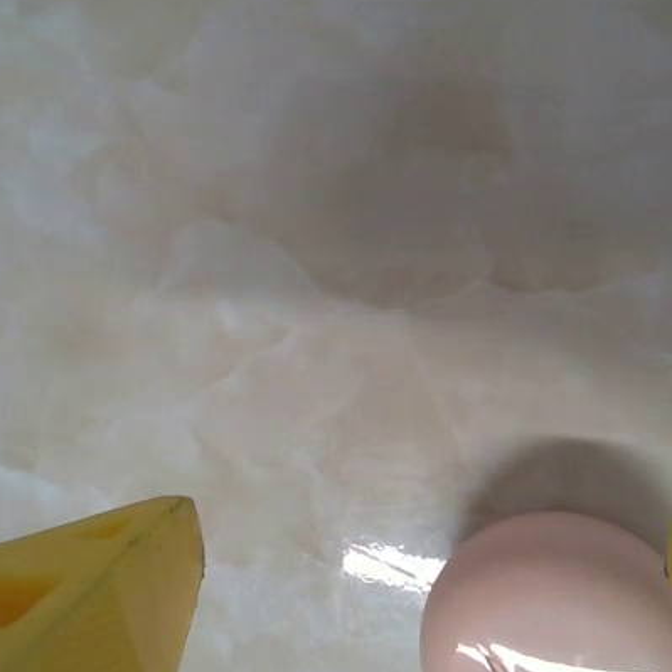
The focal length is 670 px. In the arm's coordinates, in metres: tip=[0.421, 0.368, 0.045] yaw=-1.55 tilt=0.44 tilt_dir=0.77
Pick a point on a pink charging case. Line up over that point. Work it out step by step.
Pink charging case: at (558, 600)
Spot straight below the gripper: (486, 444)
Gap right in the picture: about 0.016 m
Gap up in the picture: about -0.018 m
Picture right, in the arm's axes = (cos(yaw), sin(yaw)) = (cos(-1.55), sin(-1.55)) = (0.021, -1.000)
Picture up, in the arm's axes = (-sin(yaw), cos(yaw)) = (1.000, 0.021)
Move = gap right * picture right + gap up * picture up = 0.016 * (0.021, -1.000) + (-0.018) * (1.000, 0.021) = (-0.018, -0.016) m
New position = tip + move = (0.421, 0.368) + (-0.018, -0.016) = (0.403, 0.352) m
Length of the move = sqrt((-0.018)^2 + (-0.016)^2) = 0.024 m
Lined up before the move (within 0.02 m)? 0.024 >= 0.02, so no
